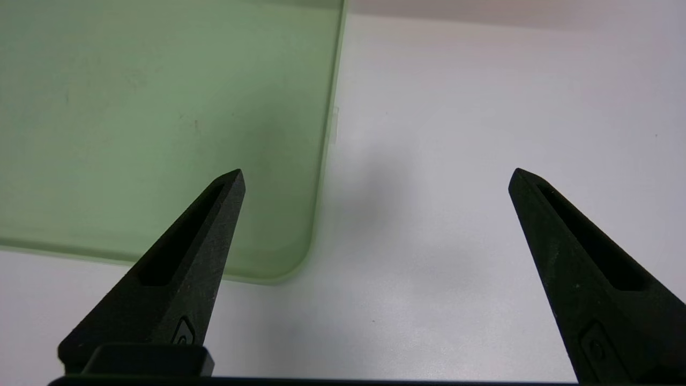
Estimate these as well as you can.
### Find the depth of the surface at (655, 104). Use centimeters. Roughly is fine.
About 27cm.

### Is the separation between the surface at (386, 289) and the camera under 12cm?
No.

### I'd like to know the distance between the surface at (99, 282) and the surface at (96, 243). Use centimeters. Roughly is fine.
About 3cm.

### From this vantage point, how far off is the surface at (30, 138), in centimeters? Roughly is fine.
About 28cm.

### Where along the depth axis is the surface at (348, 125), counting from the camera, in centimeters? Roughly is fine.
About 28cm.

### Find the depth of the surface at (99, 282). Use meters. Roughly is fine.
About 0.26m.

